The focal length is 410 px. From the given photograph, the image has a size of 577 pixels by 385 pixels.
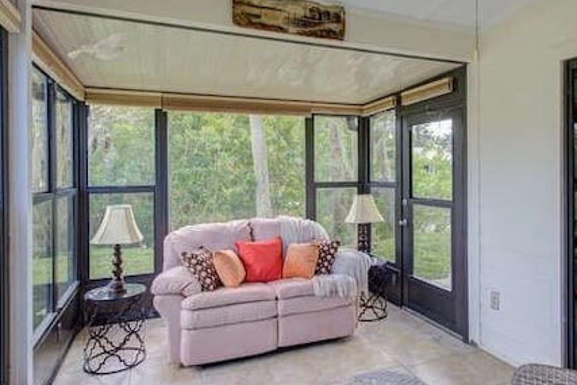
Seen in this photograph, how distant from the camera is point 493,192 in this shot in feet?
10.2

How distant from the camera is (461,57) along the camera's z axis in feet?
10.3

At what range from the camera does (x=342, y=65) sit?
3468 mm

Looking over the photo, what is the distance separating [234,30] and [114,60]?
135 centimetres

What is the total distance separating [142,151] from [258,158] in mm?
1291

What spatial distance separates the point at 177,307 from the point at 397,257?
2402mm

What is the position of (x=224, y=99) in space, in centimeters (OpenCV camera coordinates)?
(-67, -102, 455)

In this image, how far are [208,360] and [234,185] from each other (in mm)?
2249

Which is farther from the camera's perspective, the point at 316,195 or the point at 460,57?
the point at 316,195

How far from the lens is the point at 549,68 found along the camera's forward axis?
8.45 ft

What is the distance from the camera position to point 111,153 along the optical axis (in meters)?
4.42

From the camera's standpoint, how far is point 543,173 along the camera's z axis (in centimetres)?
264

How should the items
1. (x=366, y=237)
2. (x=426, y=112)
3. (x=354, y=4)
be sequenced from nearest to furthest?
(x=354, y=4) < (x=426, y=112) < (x=366, y=237)

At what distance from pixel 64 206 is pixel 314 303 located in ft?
7.70

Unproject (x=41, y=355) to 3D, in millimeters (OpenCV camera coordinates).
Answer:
(-1561, 1040, 2860)

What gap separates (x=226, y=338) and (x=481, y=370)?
6.27ft

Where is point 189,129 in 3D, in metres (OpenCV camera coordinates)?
(-1.07, -0.71, 4.69)

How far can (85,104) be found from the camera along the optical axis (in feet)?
14.1

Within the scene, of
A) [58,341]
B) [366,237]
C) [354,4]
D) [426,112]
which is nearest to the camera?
[354,4]

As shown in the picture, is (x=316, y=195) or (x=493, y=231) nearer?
(x=493, y=231)

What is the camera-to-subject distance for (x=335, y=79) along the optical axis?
390 centimetres

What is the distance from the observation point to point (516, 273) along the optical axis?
291 centimetres

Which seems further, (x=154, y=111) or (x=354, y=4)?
(x=154, y=111)
